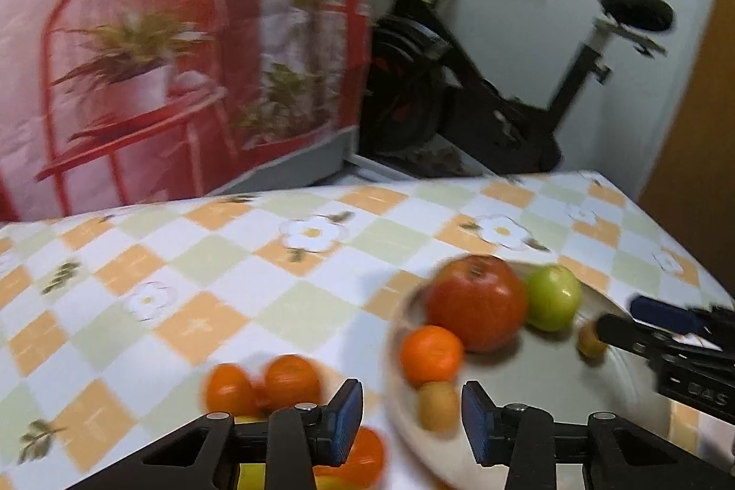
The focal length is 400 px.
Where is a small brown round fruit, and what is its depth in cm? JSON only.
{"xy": [438, 406], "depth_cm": 21.1}
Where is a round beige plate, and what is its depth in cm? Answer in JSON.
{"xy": [543, 384], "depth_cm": 25.4}
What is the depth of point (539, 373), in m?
0.260
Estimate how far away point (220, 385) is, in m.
0.196
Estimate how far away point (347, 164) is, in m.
1.317
